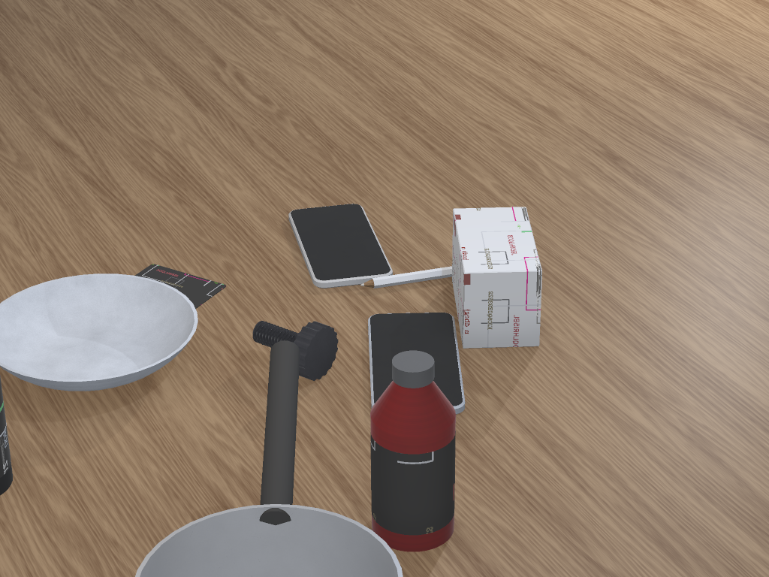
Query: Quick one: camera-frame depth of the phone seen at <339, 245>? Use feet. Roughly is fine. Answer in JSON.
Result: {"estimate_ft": 6}
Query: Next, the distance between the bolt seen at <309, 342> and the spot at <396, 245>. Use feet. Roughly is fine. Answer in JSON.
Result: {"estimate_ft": 1}
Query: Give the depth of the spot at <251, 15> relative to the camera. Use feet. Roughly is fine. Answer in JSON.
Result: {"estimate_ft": 8}
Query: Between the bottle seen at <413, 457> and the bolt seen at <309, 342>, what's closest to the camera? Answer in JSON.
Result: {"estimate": "bottle"}
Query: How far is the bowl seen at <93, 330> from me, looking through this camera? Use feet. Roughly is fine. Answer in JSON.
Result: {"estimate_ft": 5}
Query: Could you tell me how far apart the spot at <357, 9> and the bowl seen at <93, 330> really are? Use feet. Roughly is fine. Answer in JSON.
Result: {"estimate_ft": 3}
